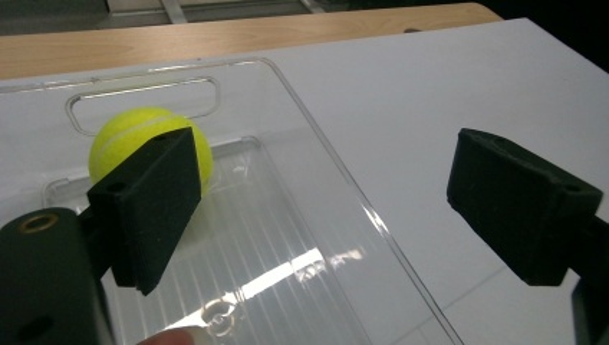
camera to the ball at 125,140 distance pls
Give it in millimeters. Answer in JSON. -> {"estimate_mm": 162}
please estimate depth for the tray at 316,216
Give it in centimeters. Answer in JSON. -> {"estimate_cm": 21.9}
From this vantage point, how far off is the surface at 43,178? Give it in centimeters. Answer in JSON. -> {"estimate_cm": 19.4}
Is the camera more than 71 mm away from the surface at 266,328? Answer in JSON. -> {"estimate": true}
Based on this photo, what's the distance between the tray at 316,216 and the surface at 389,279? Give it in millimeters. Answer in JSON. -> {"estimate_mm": 77}
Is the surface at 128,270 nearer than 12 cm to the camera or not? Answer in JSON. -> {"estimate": true}
